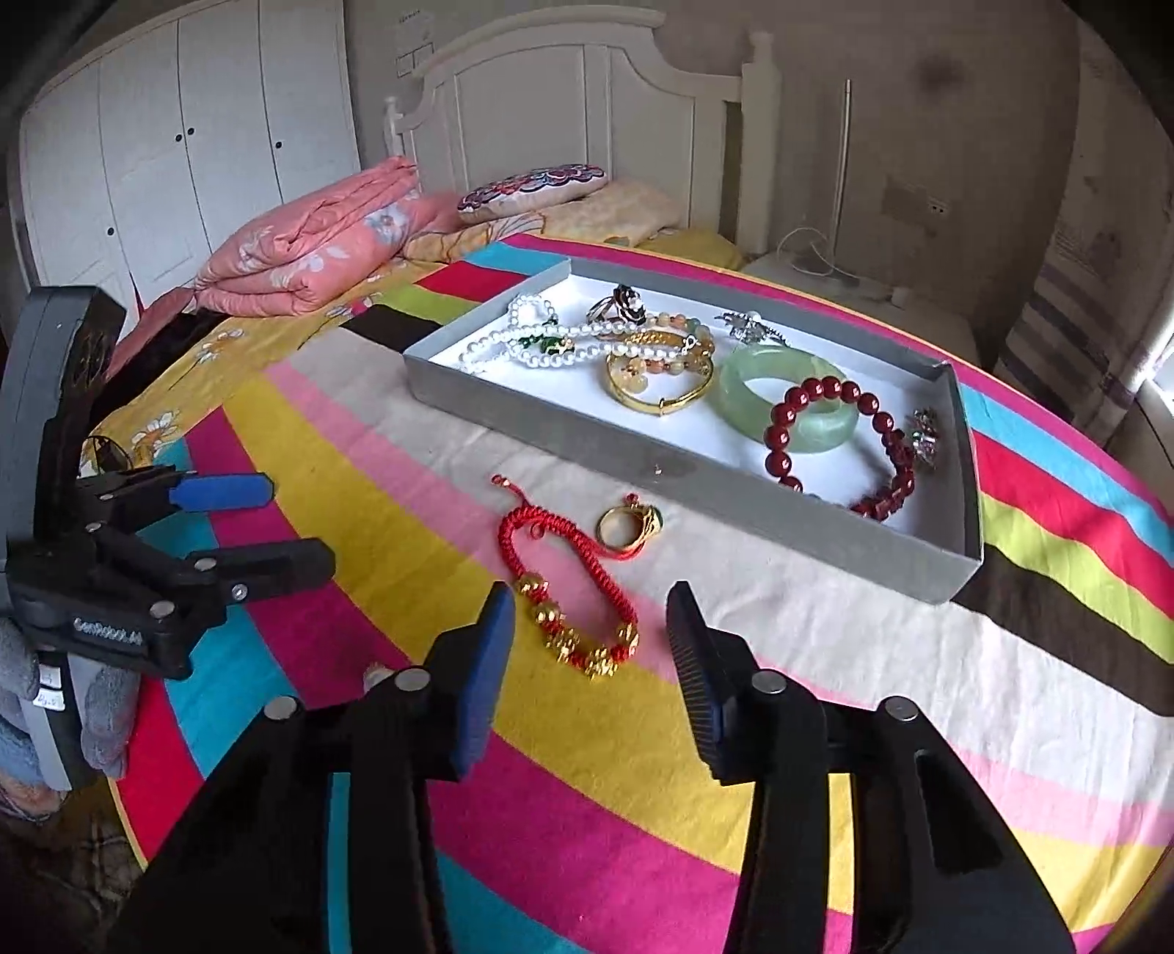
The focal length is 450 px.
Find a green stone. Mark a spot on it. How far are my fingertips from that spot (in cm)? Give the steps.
Where the fingertips would meet: pixel (594, 609), depth ≈ 12.9 cm
Green stone: pixel (628, 525), depth ≈ 18.1 cm
Ahead = object depth − fingertip depth = 18.1 − 12.9 = 5.2 cm
Right of the fingertips ≈ 1.4 cm
Down from the fingertips ≈ -2.0 cm
Straight-line distance = √(ahead² + right² + down²) = √(5.2² + 1.4² + (-2.0)²) = 5.7 cm
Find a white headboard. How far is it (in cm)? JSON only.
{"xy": [587, 110], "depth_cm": 92.0}
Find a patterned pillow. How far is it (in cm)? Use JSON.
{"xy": [535, 187], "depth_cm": 83.9}
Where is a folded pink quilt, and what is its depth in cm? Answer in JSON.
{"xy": [308, 249], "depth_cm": 79.1}
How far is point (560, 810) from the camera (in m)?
0.108
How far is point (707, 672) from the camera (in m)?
0.081
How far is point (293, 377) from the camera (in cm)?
29.5
